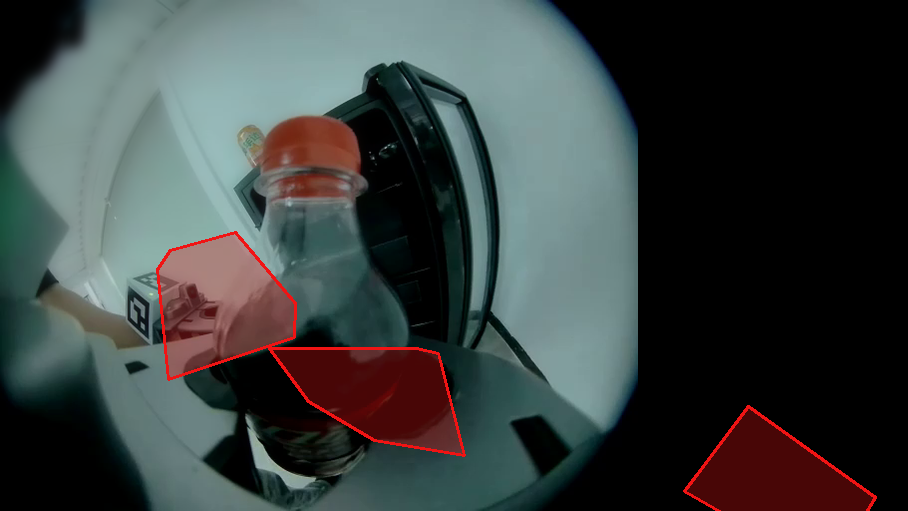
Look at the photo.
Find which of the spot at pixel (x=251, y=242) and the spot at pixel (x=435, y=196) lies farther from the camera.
The spot at pixel (x=251, y=242), by depth.
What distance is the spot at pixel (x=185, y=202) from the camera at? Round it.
It's 71 cm away.
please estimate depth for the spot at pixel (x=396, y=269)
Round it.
Approximately 62 cm.
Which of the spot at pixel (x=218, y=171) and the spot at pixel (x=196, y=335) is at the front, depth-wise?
I'd say the spot at pixel (x=196, y=335).
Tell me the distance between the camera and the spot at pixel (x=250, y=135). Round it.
The depth is 28 cm.
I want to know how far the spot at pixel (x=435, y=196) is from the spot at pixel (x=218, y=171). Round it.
Around 90 cm, point to point.
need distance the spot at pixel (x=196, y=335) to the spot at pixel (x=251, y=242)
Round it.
Around 71 cm.
